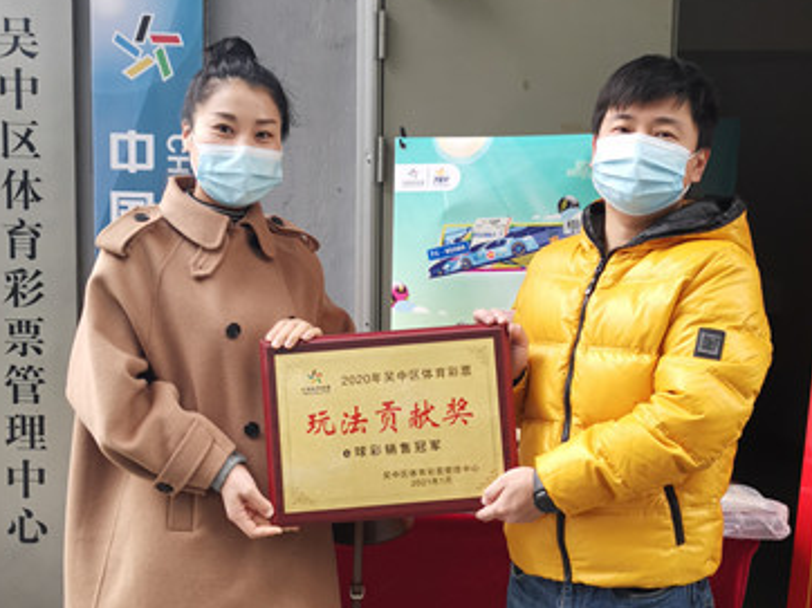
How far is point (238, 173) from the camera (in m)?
1.82
